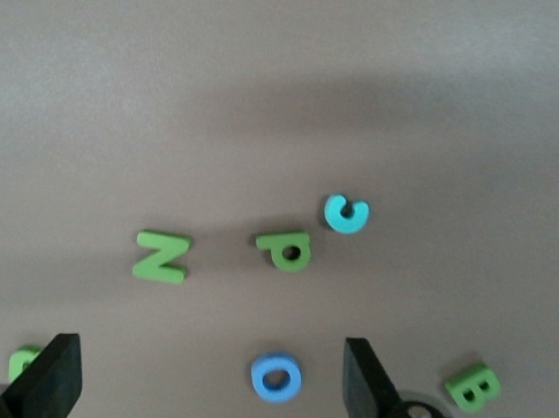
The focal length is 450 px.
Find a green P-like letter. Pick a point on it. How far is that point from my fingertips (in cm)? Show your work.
Where the fingertips would meet: at (213, 359), depth ≈ 16.4 cm
Green P-like letter: at (289, 248), depth ≈ 28.0 cm
Forward = object depth - fingertip depth = 28.0 - 16.4 = 11.6 cm
Right of the fingertips ≈ 4.1 cm
Down from the fingertips ≈ -2.6 cm
Straight-line distance = sqrt(forward^2 + right^2 + down^2) = sqrt(11.6^2 + 4.1^2 + (-2.6)^2) = 12.6 cm
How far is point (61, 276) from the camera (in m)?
0.281
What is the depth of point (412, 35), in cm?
25.5
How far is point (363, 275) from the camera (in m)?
0.285
